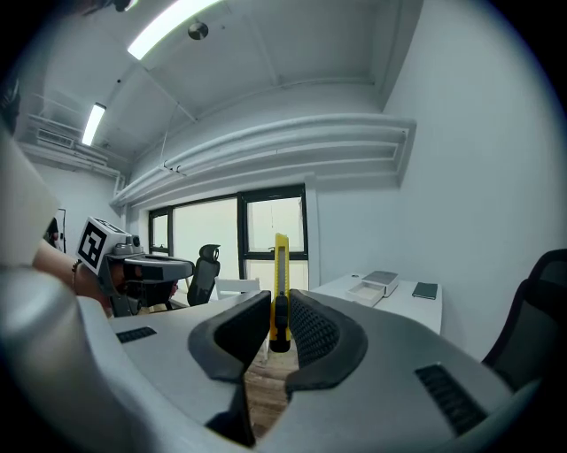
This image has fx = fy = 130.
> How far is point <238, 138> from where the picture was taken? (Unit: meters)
I'd estimate 1.005 m.
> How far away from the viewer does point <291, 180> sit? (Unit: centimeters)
That's 149.0 cm.
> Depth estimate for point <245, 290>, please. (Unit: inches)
That's 37.9 in.
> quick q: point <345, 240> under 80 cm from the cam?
No
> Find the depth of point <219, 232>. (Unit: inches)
Looks like 76.1 in.
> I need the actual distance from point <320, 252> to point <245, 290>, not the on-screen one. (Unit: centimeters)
About 79.1 cm.
